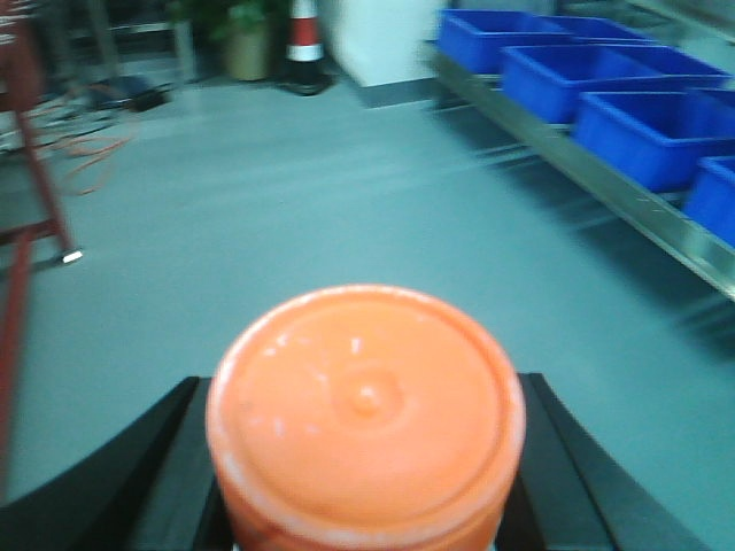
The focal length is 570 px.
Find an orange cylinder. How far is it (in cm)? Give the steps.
Location: (365, 431)
Edge pixels: (206, 417), (524, 417)
Size in the image = 524 − 206 = 318 px
True size ≈ 5.1 cm
Distance = focal length × true size ÷ size in the image = 570 × 5.1 ÷ 318 = 9.1 cm
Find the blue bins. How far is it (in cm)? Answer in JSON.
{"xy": [643, 131], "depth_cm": 154.6}
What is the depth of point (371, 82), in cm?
280.8
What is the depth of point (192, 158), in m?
2.449
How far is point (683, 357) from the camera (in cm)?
157.4
